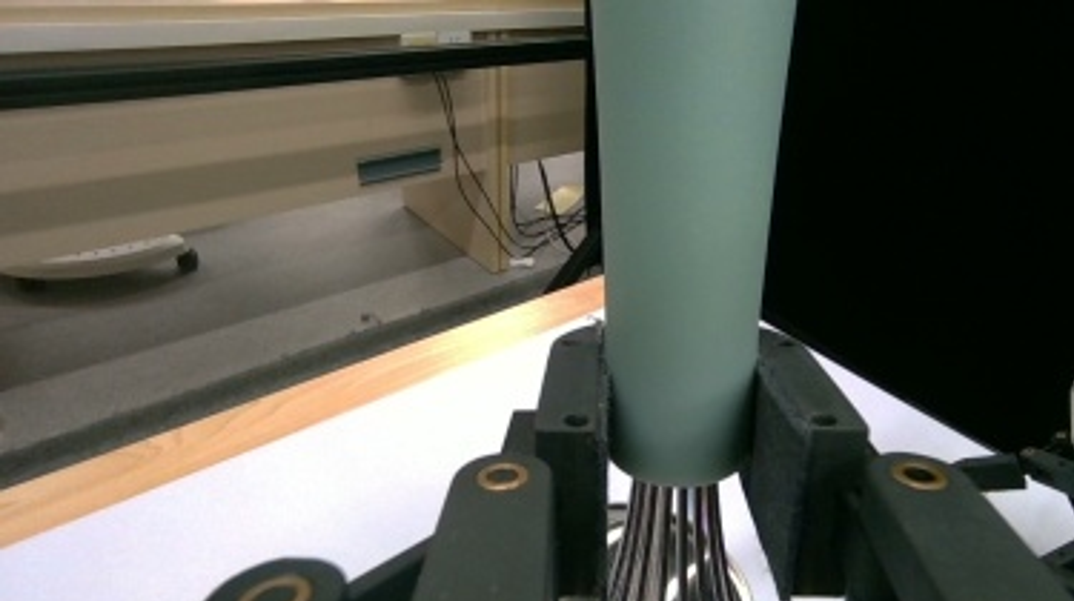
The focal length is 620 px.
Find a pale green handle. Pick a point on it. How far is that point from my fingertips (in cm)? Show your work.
Where the fingertips would meet: pixel (660, 385), depth ≈ 11.4 cm
Pale green handle: pixel (688, 52), depth ≈ 7.1 cm
Ahead = object depth - fingertip depth = 7.1 - 11.4 = -4.3 cm
Right of the fingertips ≈ 0.0 cm
Down from the fingertips ≈ -4.1 cm
Total distance = sqrt(ahead^2 + right^2 + down^2) = sqrt((-4.3)^2 + 0.0^2 + (-4.1)^2) = 5.9 cm
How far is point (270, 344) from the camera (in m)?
1.518
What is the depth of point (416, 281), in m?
1.802
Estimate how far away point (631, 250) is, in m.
0.084
